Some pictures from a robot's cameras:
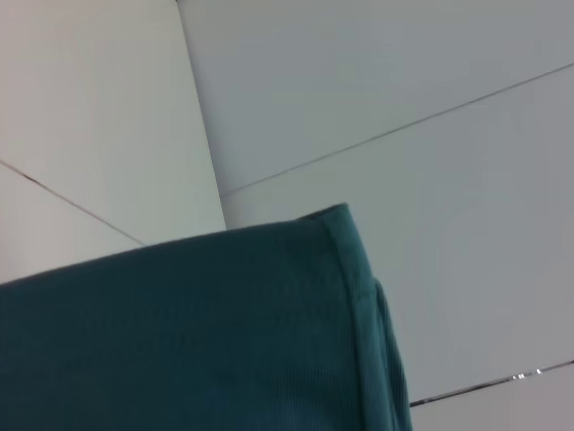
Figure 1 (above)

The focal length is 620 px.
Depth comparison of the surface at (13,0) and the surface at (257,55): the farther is the surface at (257,55).
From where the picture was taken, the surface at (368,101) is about 37.1 inches away.
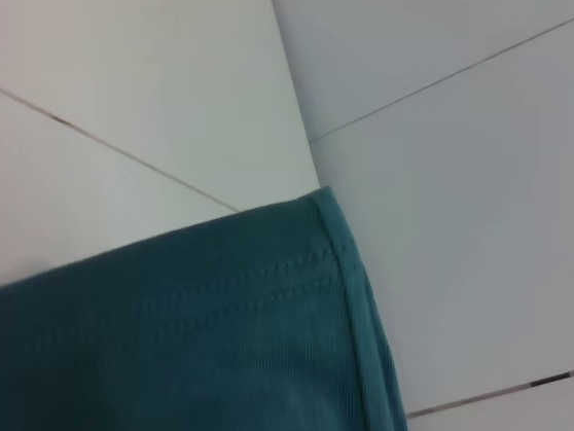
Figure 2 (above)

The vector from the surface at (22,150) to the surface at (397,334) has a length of 20.6 inches.
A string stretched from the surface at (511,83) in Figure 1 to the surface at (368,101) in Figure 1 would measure 7.7 inches.
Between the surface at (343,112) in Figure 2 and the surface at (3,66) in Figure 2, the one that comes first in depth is the surface at (3,66) in Figure 2.
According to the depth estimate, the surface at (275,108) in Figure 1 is 38.9 inches from the camera.
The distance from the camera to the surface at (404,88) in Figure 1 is 36.7 inches.
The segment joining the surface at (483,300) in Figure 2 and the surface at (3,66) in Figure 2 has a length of 21.7 inches.
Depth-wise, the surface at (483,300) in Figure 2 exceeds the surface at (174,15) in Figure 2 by 4.4 inches.
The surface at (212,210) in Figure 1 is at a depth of 35.7 inches.
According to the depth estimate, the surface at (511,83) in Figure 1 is 34.9 inches from the camera.
